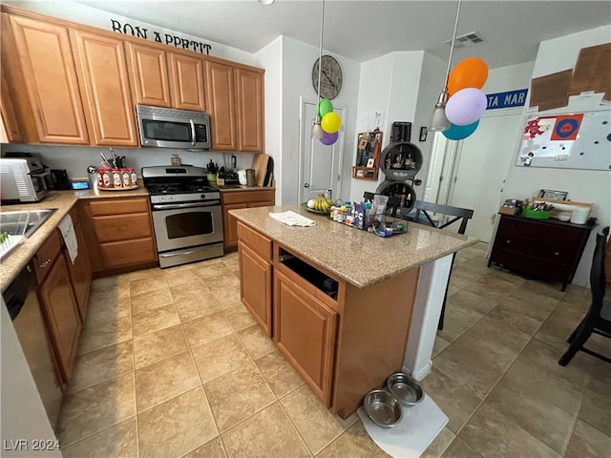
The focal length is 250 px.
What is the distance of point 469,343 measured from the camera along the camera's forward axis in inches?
75.7

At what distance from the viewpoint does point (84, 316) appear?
1.96m

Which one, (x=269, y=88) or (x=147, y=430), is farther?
(x=269, y=88)

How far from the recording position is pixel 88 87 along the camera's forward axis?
2.39 m

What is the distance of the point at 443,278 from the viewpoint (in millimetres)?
1426

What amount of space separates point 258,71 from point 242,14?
2.40 ft

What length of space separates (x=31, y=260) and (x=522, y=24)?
429 centimetres

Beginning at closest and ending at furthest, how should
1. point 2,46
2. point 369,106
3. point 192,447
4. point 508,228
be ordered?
point 192,447 → point 2,46 → point 508,228 → point 369,106

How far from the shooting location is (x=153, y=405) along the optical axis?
1376mm

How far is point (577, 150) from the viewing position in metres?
2.66

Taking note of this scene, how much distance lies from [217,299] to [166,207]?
1.19 metres

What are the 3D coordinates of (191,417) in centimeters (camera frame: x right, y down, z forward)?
(-61, 101, 133)

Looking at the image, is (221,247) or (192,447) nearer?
(192,447)

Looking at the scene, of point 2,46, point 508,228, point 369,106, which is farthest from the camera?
point 369,106

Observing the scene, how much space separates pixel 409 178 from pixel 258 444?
123 inches

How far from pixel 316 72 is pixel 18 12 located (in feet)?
9.13

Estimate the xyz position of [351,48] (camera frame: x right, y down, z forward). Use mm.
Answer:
(591, -2308, 3168)

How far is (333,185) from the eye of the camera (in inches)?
154

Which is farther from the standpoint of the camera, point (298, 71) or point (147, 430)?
point (298, 71)

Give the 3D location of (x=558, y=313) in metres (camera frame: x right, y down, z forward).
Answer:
(2.35, 0.79, 2.31)

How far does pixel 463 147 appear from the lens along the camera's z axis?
165 inches

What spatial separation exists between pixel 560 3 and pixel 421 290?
280 cm

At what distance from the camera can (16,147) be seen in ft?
8.05
